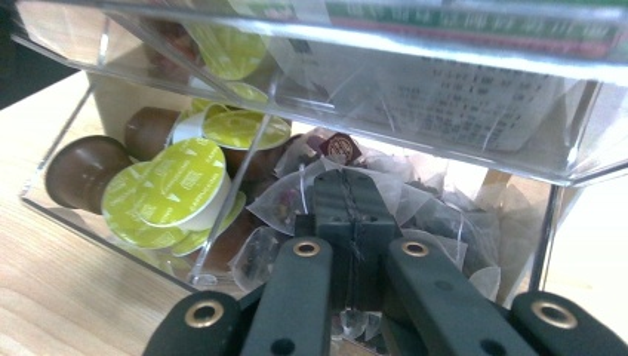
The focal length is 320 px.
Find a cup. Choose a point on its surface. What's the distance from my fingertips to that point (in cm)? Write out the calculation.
Where the fingertips would meet: at (338, 196), depth: about 11.2 cm
Cup: at (83, 166), depth: about 19.3 cm
Ahead = object depth - fingertip depth = 19.3 - 11.2 = 8.1 cm
Right of the fingertips: about -14.8 cm
Down from the fingertips: about -1.3 cm
Total distance = sqrt(ahead^2 + right^2 + down^2) = sqrt(8.1^2 + (-14.8)^2 + (-1.3)^2) = 16.9 cm
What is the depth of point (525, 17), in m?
0.062
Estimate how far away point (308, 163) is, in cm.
18.7
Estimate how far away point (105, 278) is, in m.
0.234
